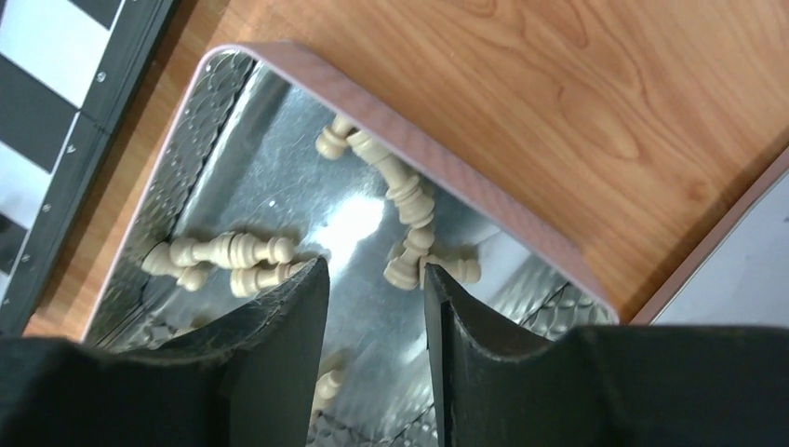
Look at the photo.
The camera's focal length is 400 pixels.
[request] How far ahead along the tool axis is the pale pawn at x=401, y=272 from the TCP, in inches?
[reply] Approximately 0.7 inches
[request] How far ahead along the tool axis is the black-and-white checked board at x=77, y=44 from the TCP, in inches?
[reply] Approximately 2.6 inches
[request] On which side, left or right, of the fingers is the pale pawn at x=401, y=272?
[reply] Right
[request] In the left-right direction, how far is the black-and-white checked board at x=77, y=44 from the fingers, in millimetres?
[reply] Left by 113 millimetres
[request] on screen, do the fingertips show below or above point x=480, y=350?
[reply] Above
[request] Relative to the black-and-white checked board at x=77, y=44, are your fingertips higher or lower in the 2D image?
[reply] Lower
